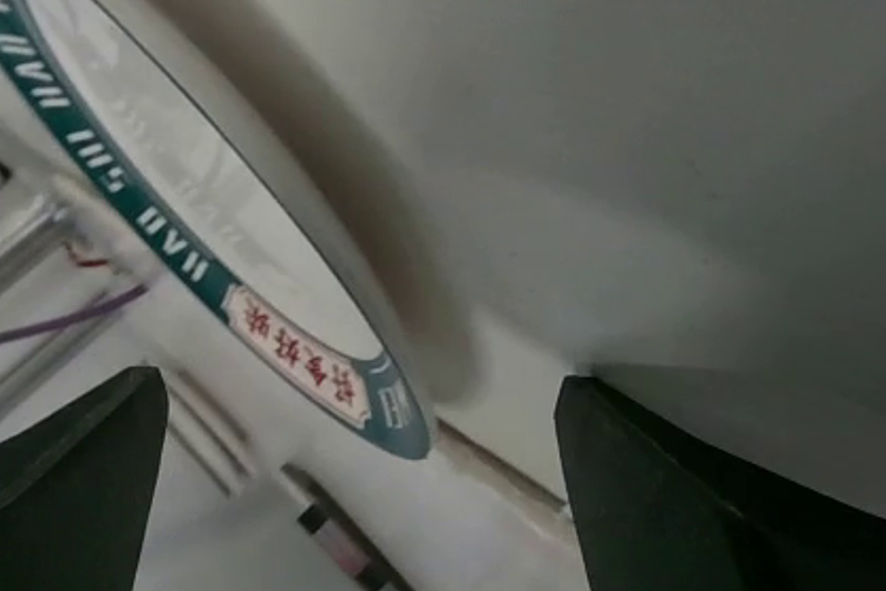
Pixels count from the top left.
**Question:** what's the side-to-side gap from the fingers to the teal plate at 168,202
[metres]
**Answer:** left by 0.064 metres

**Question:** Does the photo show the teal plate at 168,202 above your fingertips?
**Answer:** yes

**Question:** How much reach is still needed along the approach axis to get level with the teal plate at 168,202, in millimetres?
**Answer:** about 120 millimetres

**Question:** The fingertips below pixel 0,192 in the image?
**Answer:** yes

